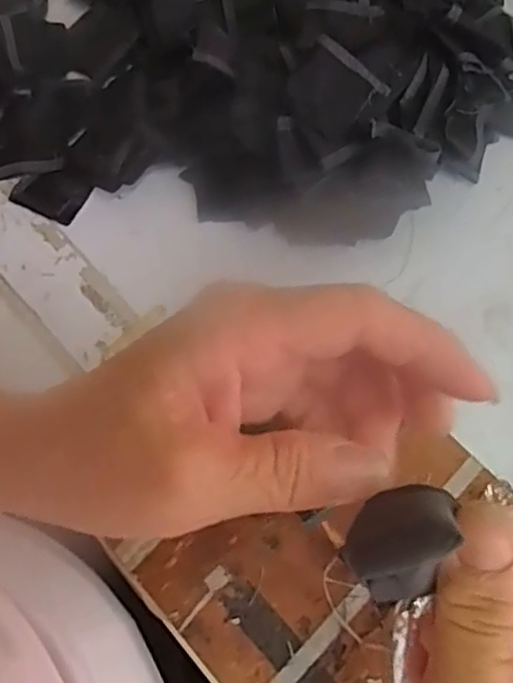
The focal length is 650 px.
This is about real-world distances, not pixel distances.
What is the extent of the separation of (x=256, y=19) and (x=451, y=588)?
1.379ft

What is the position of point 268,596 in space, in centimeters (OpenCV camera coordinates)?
(0.7, 13.3, 36.6)

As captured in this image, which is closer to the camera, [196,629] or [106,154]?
[196,629]

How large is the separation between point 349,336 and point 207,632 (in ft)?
0.82

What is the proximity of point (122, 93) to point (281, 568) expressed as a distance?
33.3cm

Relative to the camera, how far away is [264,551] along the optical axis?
1.217 feet

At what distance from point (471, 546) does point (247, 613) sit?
8.86 inches

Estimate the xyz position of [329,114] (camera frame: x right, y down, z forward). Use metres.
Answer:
(0.044, -0.137, 0.379)

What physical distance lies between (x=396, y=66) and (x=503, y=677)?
33.6 cm

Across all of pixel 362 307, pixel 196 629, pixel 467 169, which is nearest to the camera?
pixel 362 307

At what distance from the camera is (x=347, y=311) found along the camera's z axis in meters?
0.17

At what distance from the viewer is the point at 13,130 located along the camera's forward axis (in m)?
0.45

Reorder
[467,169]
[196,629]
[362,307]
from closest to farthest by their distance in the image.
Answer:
[362,307] < [196,629] < [467,169]

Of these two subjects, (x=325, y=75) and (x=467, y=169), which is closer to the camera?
(x=325, y=75)

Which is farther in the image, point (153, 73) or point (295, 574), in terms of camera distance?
point (153, 73)

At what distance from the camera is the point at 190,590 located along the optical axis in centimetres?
36.8

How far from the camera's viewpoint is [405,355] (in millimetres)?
169

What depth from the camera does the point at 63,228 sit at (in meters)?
0.44

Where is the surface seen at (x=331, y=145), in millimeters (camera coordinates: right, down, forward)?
(45, -118, 381)

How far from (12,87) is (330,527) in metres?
0.37

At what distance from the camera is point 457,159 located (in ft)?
1.37

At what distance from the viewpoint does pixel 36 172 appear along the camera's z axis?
448mm

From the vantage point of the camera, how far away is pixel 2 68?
462 millimetres
